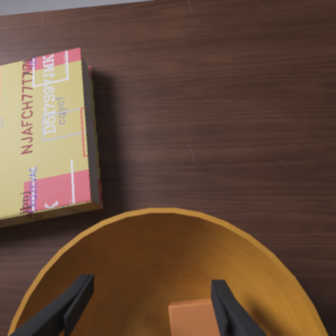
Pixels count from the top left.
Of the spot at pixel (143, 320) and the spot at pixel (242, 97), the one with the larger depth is the spot at pixel (242, 97).
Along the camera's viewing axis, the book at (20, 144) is two hundred twenty-three millimetres out.
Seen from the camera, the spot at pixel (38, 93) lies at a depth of two hundred thirty-six millimetres.
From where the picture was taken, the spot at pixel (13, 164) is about two hundred seventeen millimetres away.
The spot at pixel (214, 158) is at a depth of two hundred twenty-five millimetres.
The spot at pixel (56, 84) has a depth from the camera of two hundred thirty-seven millimetres.
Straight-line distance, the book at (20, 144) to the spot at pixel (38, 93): forty-seven millimetres.
